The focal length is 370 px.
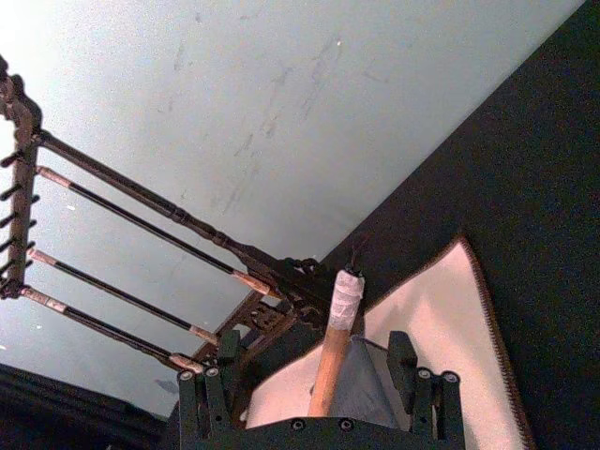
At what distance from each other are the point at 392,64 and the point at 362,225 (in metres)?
0.200

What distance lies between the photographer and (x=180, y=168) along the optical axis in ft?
1.590

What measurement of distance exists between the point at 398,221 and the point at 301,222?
15.3 centimetres

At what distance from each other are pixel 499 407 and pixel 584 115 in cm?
20.3

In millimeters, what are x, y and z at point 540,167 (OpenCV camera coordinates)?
(175, -42, 264)

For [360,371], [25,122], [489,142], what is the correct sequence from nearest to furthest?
[360,371] → [25,122] → [489,142]

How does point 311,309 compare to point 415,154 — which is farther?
point 415,154

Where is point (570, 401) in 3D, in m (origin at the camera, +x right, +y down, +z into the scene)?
(0.129, 0.084, 0.174)

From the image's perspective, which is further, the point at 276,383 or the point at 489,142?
the point at 276,383

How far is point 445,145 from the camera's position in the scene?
0.394m

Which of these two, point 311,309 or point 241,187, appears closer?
point 311,309

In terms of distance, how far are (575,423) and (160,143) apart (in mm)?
463

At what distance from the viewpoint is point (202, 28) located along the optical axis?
368mm

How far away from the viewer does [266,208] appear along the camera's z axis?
0.509 meters

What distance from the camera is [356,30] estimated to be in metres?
0.352

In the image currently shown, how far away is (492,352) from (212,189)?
0.386 meters

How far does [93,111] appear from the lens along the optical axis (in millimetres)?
446

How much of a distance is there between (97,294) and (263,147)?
0.490m

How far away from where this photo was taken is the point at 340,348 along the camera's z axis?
7.90 inches

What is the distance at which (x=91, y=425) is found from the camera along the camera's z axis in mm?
965

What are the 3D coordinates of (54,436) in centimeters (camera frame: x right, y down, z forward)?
(-62.1, 54.0, 93.5)

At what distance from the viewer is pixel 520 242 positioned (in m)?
0.247

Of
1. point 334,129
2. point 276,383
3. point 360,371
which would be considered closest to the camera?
point 360,371
